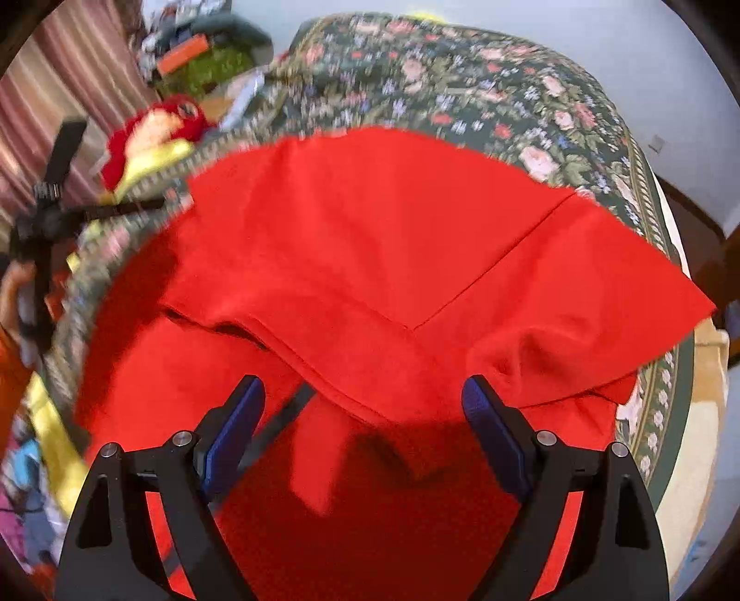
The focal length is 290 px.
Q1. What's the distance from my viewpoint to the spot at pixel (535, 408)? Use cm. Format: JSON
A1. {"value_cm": 11.6}

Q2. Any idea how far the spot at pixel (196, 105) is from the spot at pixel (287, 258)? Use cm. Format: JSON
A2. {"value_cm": 63.4}

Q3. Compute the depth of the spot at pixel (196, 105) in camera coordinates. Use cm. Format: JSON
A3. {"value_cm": 46.7}

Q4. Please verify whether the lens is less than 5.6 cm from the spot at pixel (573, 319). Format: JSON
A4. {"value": false}

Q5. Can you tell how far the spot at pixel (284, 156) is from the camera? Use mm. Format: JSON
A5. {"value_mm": 240}

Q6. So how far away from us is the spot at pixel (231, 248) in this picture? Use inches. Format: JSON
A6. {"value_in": 7.9}

